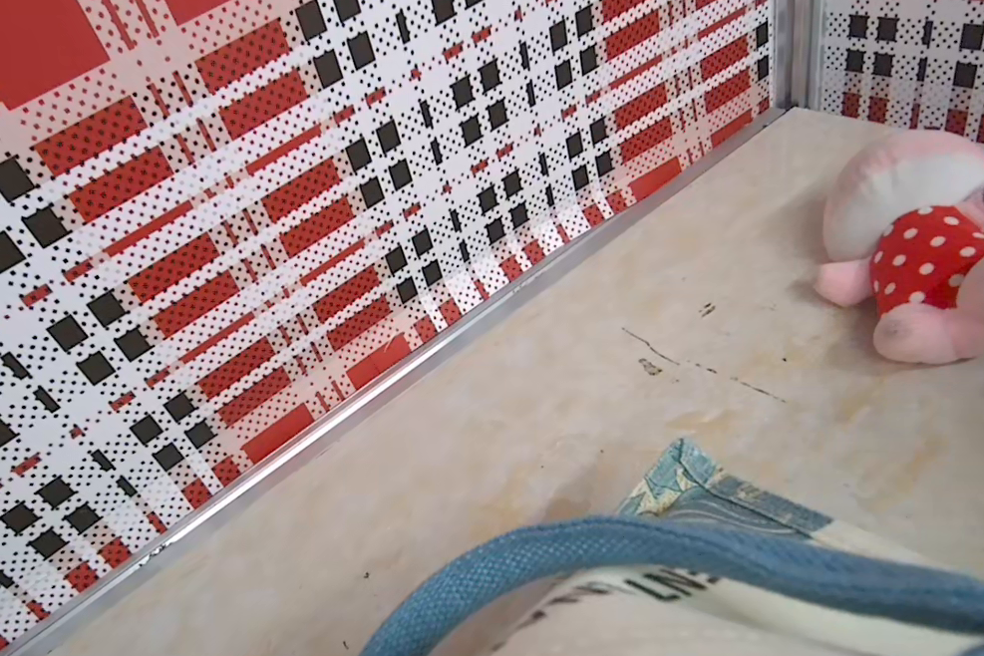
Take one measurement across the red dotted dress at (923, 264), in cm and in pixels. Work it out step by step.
Real span ≈ 6.0 cm
Edges: (883, 235), (958, 290)
Span in pixels = √((958 − 883)² + (290 − 235)²) = 93 px
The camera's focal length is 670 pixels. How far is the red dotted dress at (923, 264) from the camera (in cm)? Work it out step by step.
Distance from the camera = focal length × real span / span in pixels = 670 × 6.0 / 93 = 43.2 cm
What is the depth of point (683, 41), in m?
0.690
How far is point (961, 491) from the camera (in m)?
0.393
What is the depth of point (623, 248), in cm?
66.4
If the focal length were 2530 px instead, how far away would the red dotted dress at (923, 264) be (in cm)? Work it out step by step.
Distance from the camera = focal length × real span / span in pixels = 2530 × 6.0 / 93 = 163.2 cm
